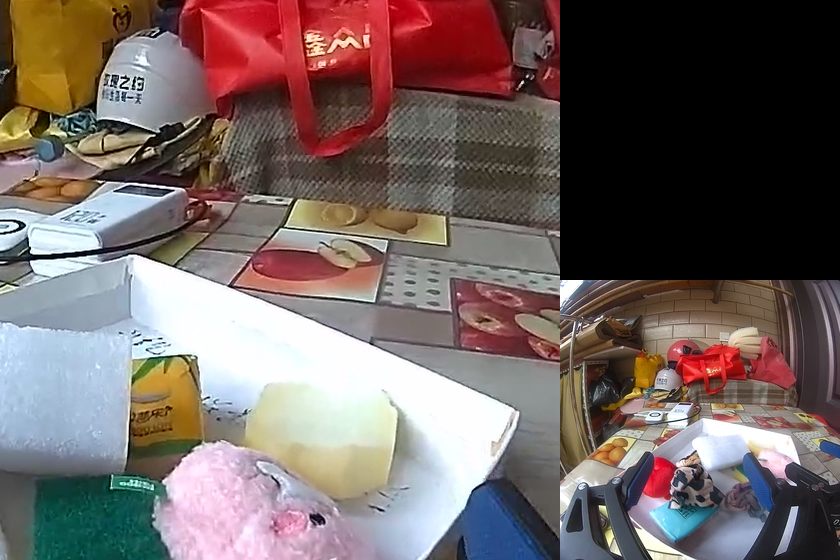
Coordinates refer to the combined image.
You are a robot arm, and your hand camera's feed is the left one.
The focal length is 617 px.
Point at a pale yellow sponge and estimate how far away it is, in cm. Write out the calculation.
Pixel: (324, 437)
Edge pixels: (245, 425), (394, 450)
Size in the image = sqrt((394 - 245)**2 + (450 - 425)**2) = 151 px
Actual size ~ 6.0 cm
Depth = focal length * actual size / size in the image = 617 * 6.0 / 151 = 24.5 cm
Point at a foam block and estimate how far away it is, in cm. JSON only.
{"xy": [5, 393], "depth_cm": 20.1}
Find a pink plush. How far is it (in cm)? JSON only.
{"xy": [264, 552], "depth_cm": 15.3}
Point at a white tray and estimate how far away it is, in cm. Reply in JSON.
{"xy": [454, 427], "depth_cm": 23.2}
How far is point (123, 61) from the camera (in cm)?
88.6
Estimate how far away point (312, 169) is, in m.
0.740
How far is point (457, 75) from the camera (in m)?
0.652
